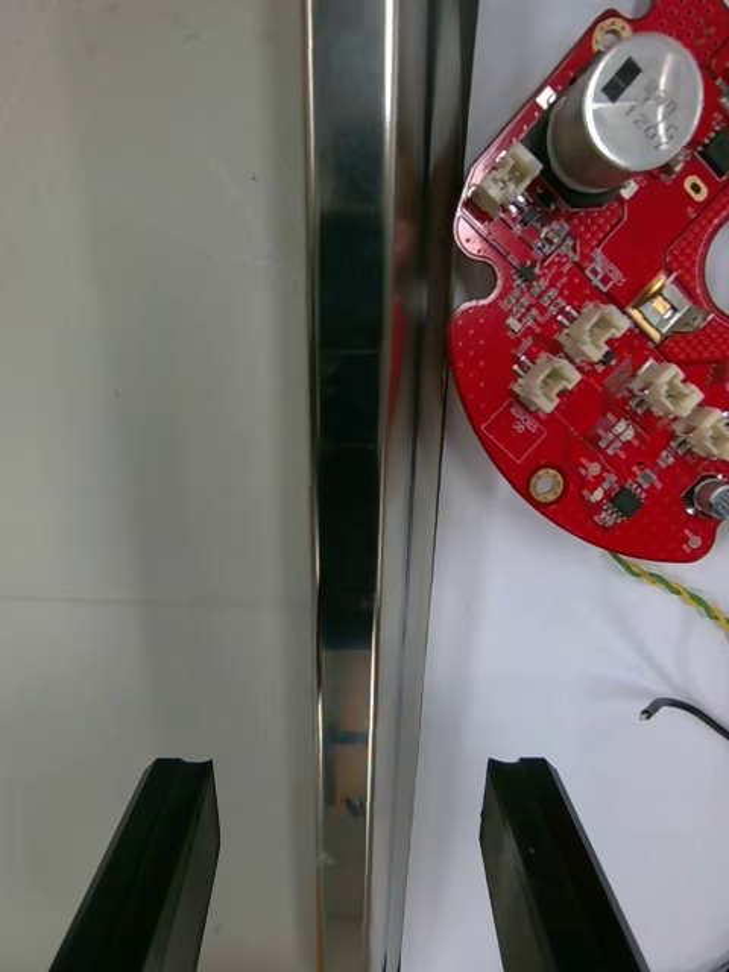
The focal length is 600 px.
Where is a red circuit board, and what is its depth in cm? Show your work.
Location: (618, 251)
Endpoints: (588, 31), (588, 541)
Size in pixels = 541 - 31 = 510 px
True size ≈ 8.1 cm
Distance from the camera = focal length * true size / size in pixels = 600 * 8.1 / 510 = 9.5 cm
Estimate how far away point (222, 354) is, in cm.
11.8
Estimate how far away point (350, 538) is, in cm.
9.6
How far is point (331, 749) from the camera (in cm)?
11.2
